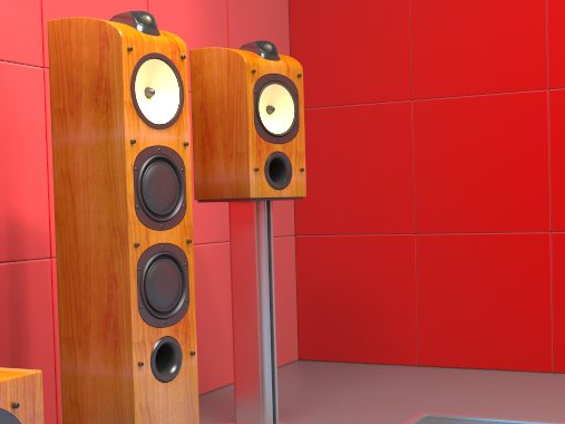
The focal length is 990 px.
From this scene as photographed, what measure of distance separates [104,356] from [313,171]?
193cm

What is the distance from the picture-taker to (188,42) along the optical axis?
10.7ft

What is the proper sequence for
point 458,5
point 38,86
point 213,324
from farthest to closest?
point 458,5 → point 213,324 → point 38,86

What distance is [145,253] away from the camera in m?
2.08

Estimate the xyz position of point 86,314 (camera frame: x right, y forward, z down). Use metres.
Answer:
(-0.42, 2.13, 0.22)

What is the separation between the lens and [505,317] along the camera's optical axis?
3.58 m

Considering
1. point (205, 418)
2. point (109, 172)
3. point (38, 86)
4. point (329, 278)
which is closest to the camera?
point (109, 172)

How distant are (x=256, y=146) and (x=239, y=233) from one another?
0.26 m

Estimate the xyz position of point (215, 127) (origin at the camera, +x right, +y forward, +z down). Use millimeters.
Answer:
(-177, 2612, -221)

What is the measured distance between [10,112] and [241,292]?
30.0 inches

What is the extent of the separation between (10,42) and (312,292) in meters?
1.80

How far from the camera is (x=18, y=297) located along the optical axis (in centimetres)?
248

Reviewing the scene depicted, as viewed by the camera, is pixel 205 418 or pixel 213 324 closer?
pixel 205 418

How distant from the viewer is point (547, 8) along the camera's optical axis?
11.5 ft

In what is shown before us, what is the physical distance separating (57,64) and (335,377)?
1.79 meters

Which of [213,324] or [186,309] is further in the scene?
[213,324]

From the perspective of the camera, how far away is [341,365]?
12.5 feet

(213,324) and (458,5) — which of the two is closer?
(213,324)

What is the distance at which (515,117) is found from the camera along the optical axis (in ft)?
11.7

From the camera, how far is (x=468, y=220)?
363 cm

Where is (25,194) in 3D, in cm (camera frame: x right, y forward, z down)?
(-66, 252, -4)

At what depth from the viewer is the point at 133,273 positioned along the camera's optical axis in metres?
2.05

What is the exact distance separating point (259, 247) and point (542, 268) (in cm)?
134
